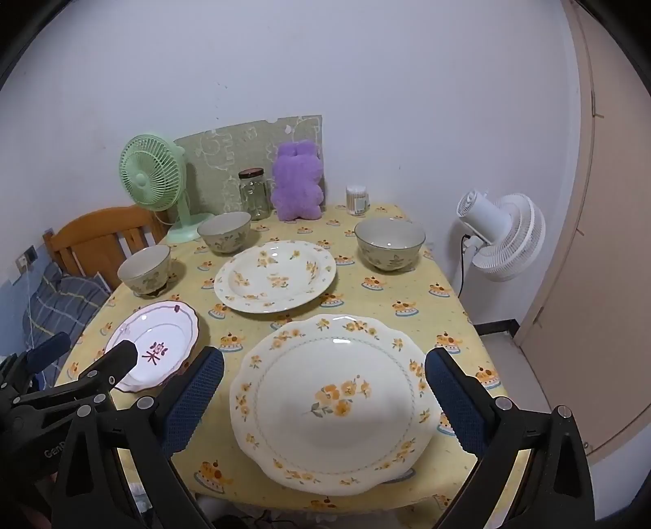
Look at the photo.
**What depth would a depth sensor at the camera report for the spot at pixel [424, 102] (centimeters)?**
Roughly 55.5cm.

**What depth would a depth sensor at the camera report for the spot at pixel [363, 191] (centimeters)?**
Roughly 63.8cm.

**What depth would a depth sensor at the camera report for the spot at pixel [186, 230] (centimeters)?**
Roughly 63.1cm.

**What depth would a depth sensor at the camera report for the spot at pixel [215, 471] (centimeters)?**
Roughly 18.0cm.

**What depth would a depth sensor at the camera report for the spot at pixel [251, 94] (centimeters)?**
Roughly 54.5cm.

